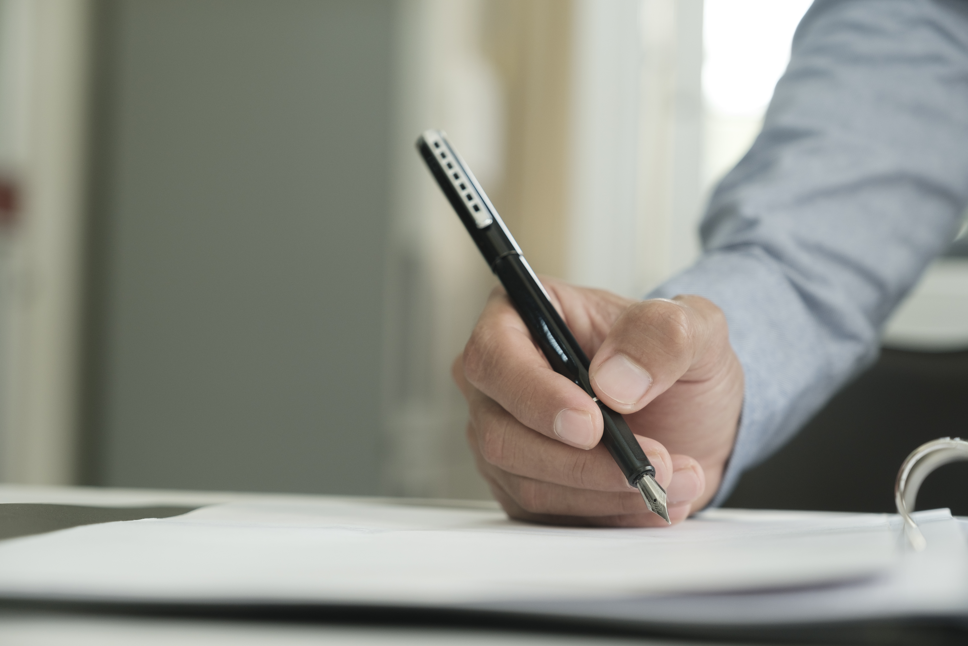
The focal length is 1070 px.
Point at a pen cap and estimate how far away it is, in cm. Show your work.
Position in the image: (467, 197)
Opposite edges: (424, 132), (504, 255)
Span in pixels = sqrt((504 - 424)^2 + (255 - 132)^2) = 147 px
Actual span ≈ 4.7 cm
Depth = focal length * actual span / span in pixels = 1070 * 4.7 / 147 = 34.2 cm
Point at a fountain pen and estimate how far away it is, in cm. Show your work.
Position in the image: (533, 304)
Opposite edges: (426, 133), (670, 522)
Span in pixels = sqrt((670 - 426)^2 + (522 - 133)^2) = 459 px
Actual span ≈ 14.3 cm
Depth = focal length * actual span / span in pixels = 1070 * 14.3 / 459 = 33.3 cm
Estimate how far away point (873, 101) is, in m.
0.462
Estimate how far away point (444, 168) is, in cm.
34.3
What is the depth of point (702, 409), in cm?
35.2
